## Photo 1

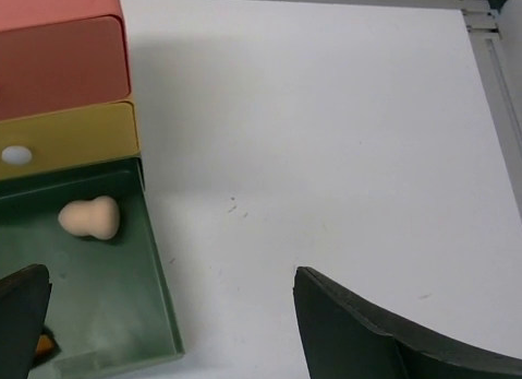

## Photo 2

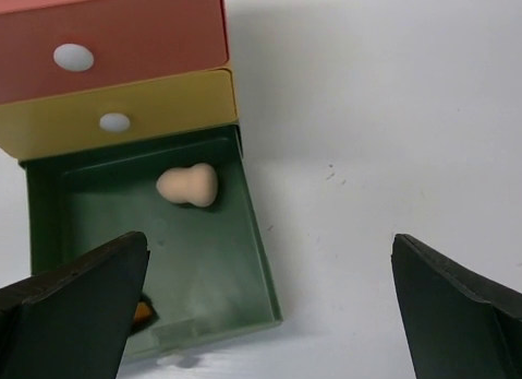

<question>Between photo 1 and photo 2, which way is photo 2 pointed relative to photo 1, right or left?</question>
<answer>left</answer>
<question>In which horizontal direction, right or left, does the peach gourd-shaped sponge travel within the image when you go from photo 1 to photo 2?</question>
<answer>right</answer>
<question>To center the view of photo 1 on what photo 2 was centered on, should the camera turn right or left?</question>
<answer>left</answer>
